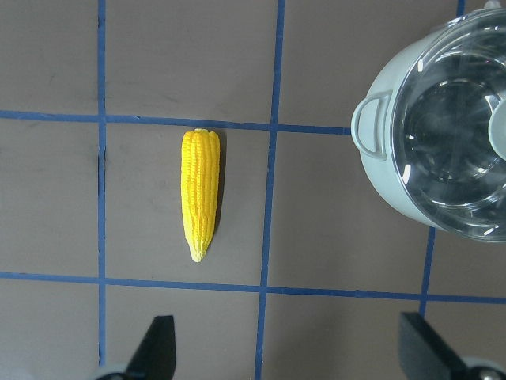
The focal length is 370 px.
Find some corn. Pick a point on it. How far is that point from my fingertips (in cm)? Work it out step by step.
Where the fingertips would meet: pixel (283, 322), depth ~ 16.0 cm
Corn: pixel (199, 192), depth ~ 48.0 cm
Ahead = object depth - fingertip depth = 48.0 - 16.0 = 32.0 cm
Right of the fingertips ~ -8.6 cm
Down from the fingertips ~ -5.4 cm
Straight-line distance = sqrt(ahead**2 + right**2 + down**2) = sqrt(32.0**2 + (-8.6)**2 + (-5.4)**2) = 33.6 cm
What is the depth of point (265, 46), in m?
0.497
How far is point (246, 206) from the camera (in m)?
0.529
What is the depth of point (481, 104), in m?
0.450
